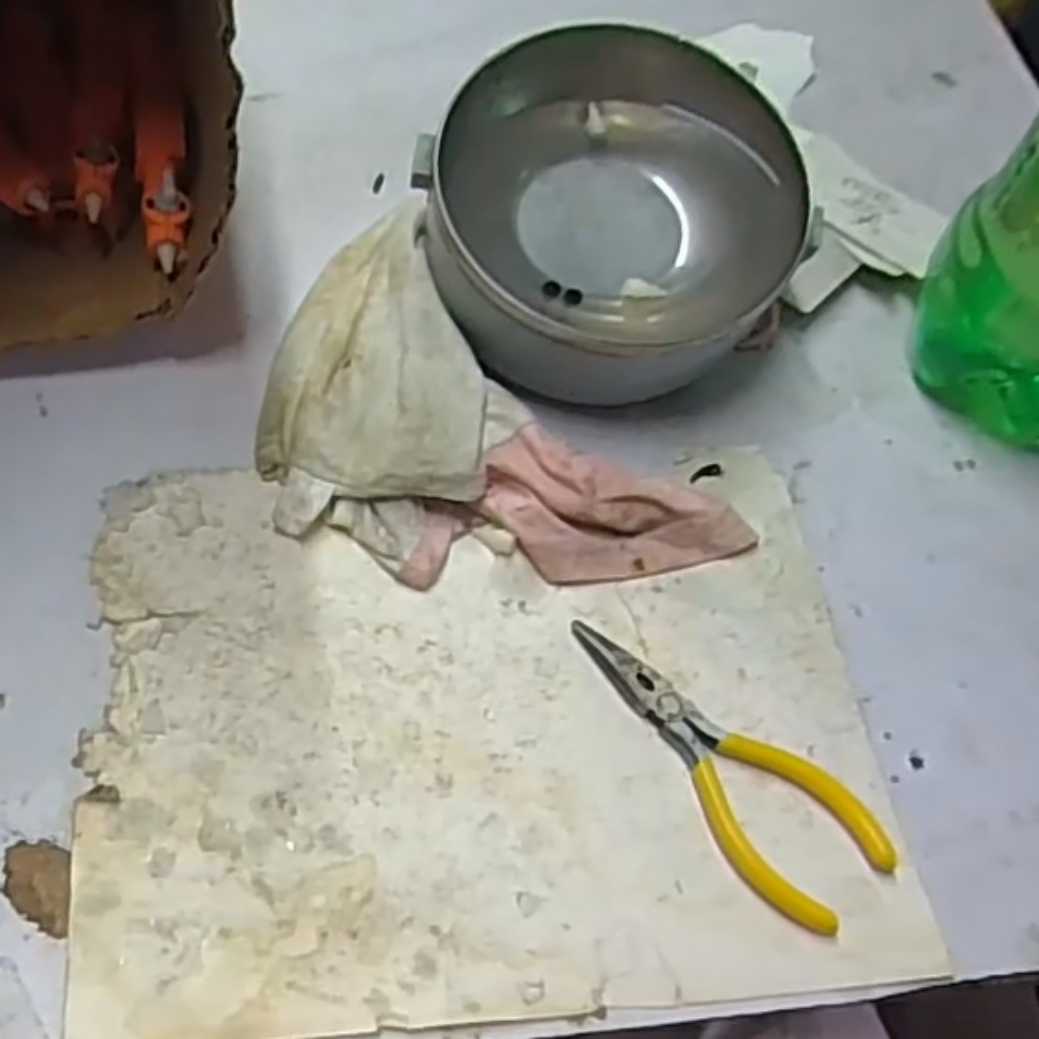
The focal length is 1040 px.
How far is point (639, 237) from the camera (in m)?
0.39
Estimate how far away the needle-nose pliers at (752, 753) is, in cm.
36.0
